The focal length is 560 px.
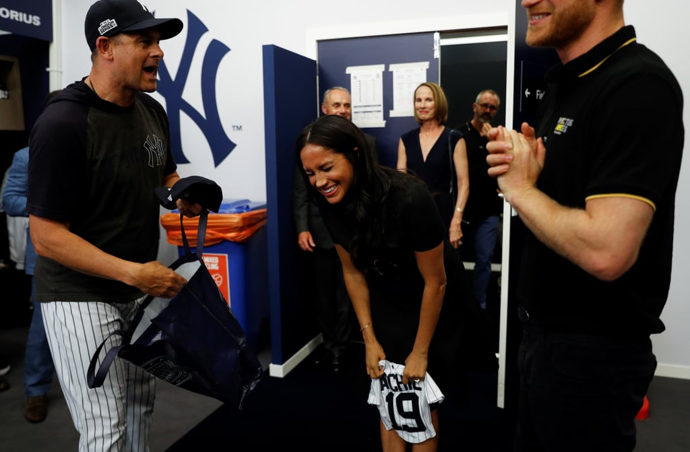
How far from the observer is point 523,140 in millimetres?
1156

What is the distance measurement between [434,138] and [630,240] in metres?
2.55

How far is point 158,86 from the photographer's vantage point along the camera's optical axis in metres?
4.25

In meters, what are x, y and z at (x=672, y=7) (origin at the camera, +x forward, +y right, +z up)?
(3.07, 1.81, 1.21)

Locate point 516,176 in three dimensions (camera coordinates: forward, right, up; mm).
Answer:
(1129, 349, 101)

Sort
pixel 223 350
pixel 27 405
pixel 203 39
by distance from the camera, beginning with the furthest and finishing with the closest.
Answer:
pixel 203 39 → pixel 27 405 → pixel 223 350

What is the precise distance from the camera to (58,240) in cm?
148

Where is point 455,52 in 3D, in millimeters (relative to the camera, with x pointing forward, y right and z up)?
(5320, 1055, 1665)

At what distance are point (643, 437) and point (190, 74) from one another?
366 cm

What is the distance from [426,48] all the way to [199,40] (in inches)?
66.6

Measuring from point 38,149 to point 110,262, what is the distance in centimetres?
35

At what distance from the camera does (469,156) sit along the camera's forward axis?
384 cm

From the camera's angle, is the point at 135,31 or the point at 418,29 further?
the point at 418,29

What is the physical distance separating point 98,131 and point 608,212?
1.34 m

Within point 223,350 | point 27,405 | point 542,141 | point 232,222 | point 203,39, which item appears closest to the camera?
point 542,141

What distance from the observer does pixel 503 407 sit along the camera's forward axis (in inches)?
113

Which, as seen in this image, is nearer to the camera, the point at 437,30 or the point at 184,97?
the point at 437,30

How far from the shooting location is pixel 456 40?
14.3 feet

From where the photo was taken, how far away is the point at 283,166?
3285 mm

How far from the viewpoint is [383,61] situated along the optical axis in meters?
3.69

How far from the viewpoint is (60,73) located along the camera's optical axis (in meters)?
4.45

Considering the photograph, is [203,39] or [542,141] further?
[203,39]

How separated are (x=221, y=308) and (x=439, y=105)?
7.50 ft
